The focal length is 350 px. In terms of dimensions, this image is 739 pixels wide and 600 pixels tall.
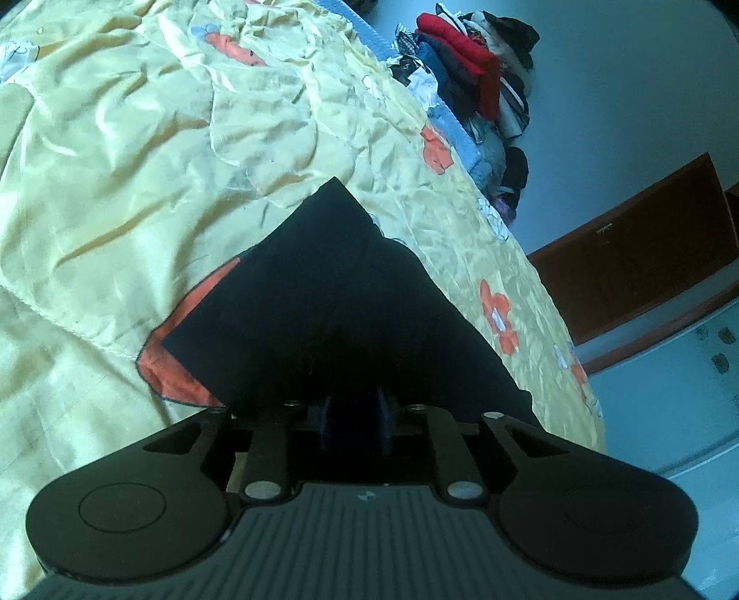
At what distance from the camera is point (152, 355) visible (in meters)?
0.111

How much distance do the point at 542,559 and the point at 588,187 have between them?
8.406 ft

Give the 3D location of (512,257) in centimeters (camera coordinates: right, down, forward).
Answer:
(27.9, -10.0, 61.2)

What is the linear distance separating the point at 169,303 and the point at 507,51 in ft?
6.849

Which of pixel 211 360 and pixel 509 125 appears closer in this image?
pixel 211 360

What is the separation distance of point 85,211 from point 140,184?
0.032 m

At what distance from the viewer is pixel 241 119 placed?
19.7 centimetres

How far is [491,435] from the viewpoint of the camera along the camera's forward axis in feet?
0.269

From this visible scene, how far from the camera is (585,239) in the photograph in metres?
2.037

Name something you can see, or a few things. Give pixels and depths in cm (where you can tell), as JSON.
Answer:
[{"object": "pants", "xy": [323, 300]}, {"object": "wooden door", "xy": [647, 249], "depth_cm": 183.1}, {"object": "bedspread", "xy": [115, 184], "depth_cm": 11.7}]

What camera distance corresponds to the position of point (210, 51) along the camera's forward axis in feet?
0.658

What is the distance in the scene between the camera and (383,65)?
1.917ft

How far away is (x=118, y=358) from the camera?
0.099 metres

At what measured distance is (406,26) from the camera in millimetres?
1805

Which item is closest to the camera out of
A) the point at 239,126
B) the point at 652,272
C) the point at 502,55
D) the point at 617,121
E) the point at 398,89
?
the point at 239,126

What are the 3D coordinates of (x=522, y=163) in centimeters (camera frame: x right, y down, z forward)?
(103.5, -97.9, 197.3)

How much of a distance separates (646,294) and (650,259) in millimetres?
276

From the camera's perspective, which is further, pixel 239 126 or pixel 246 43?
pixel 246 43
